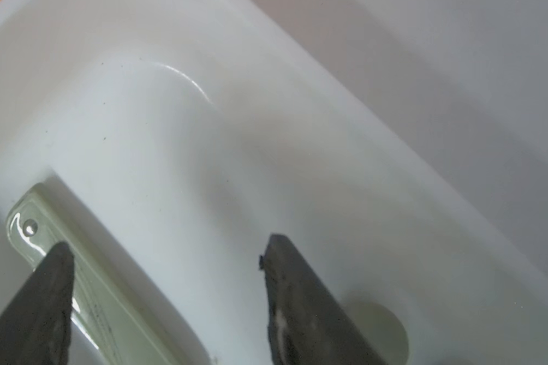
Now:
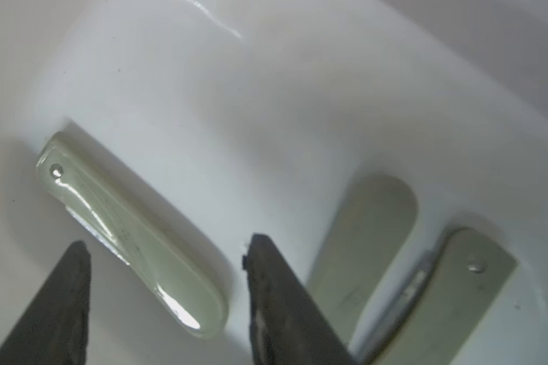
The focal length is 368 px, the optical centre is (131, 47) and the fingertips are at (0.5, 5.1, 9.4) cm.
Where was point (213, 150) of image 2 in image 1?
[199, 231]
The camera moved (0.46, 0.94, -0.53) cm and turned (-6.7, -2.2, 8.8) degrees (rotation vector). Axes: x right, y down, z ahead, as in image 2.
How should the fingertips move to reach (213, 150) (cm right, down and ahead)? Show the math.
Match in image 1: (199, 231)
Lens distortion: small, but non-square pixels can throw off triangulation
Depth ≈ 16.0 cm
Right of the camera ≈ 3.6 cm
Down from the camera ≈ 4.2 cm
Offset = (right, down, depth) - fingertips = (3.6, 4.2, 16.0) - (0.5, 5.1, 9.4) = (3.1, -0.9, 6.6) cm
Would closing now pinch that exact spot? no
